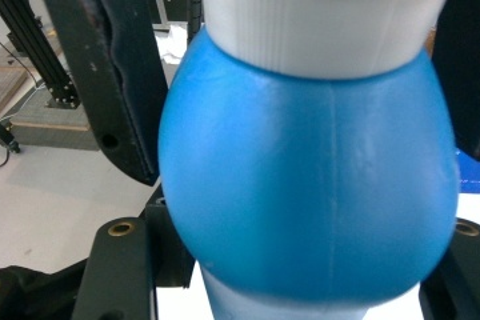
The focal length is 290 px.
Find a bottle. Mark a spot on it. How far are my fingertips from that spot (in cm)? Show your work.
Where the fingertips would meet: pixel (271, 176), depth ≈ 11.2 cm
Bottle: pixel (308, 166), depth ≈ 5.0 cm
Ahead = object depth − fingertip depth = 5.0 − 11.2 = -6.2 cm
Right of the fingertips ≈ 0.1 cm
Down from the fingertips ≈ -0.5 cm
Total distance = √(ahead² + right² + down²) = √((-6.2)² + 0.1² + (-0.5)²) = 6.2 cm
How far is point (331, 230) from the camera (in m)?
0.053
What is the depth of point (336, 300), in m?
0.060
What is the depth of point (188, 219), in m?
0.061
